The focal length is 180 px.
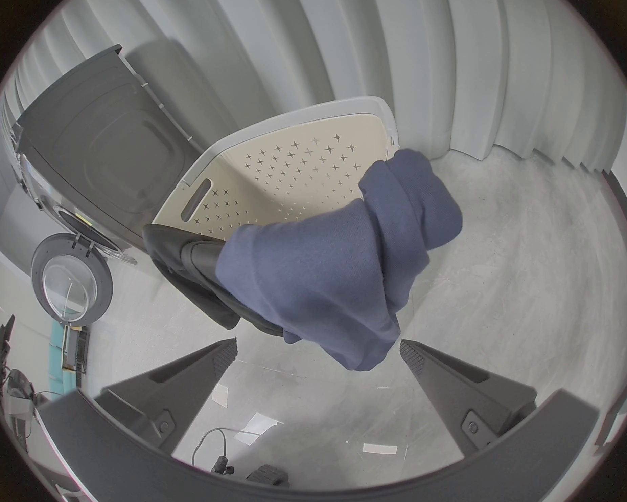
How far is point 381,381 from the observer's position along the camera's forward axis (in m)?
0.307

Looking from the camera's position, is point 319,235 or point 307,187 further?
point 307,187

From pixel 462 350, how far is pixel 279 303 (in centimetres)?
42.4

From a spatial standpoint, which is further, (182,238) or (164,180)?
(164,180)

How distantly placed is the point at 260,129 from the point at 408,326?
1.666 feet

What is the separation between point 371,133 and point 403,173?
0.606ft

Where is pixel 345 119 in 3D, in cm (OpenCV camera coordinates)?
(4.8, -19.6, 22.4)

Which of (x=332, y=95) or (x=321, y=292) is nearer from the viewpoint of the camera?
(x=321, y=292)

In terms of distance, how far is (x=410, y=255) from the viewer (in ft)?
0.267

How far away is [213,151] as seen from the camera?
1.072 feet

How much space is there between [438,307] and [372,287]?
1.232 ft

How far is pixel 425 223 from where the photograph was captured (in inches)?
3.08

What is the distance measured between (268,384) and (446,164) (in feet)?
2.981

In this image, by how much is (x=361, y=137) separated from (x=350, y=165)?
6.3 centimetres

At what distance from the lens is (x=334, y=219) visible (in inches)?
3.31

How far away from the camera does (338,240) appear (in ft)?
0.257

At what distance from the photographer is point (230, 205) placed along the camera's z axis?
39.5cm

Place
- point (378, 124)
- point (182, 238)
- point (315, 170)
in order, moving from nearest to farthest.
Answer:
point (378, 124), point (182, 238), point (315, 170)

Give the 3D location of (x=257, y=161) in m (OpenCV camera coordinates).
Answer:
(-0.123, -0.195, 0.351)

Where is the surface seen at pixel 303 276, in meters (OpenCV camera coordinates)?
(-0.005, 0.012, 0.086)

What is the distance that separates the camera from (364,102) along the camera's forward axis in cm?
19.1

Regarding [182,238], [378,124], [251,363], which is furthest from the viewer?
[251,363]

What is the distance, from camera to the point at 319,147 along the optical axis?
283 millimetres
